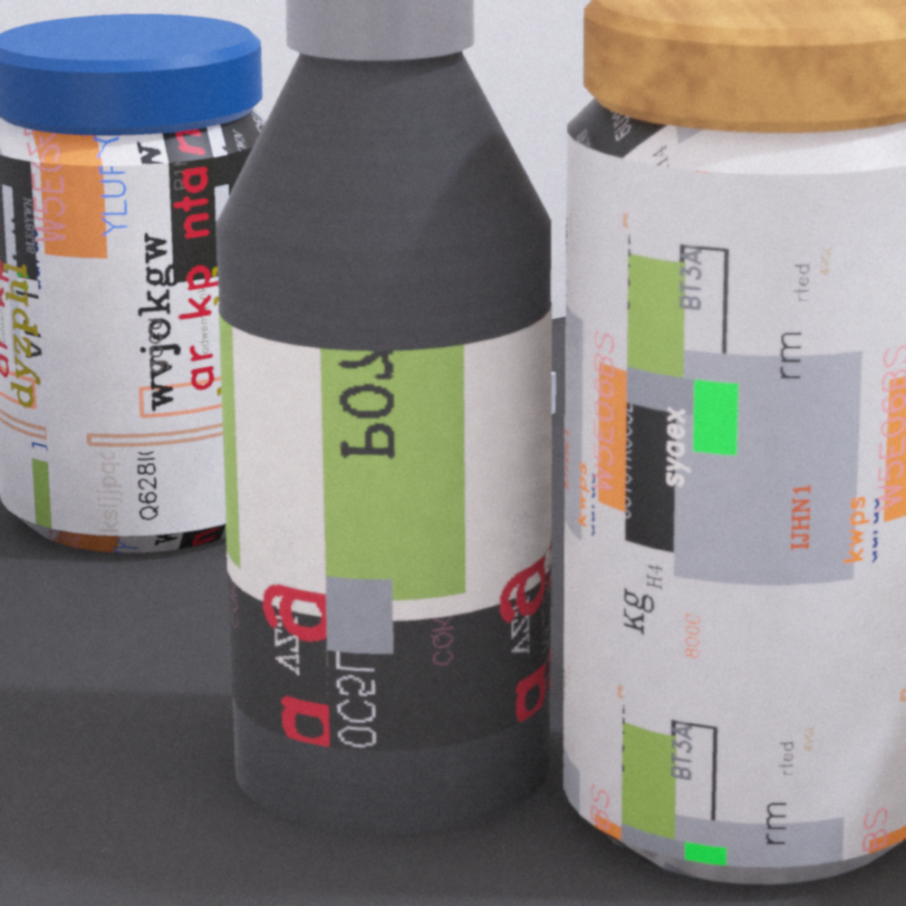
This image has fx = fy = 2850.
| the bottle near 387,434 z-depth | 44.5 cm |
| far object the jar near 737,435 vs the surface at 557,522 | the surface at 557,522 |
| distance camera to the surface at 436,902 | 44.5 cm |
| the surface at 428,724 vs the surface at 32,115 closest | the surface at 428,724 |
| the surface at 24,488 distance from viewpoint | 59.1 cm |
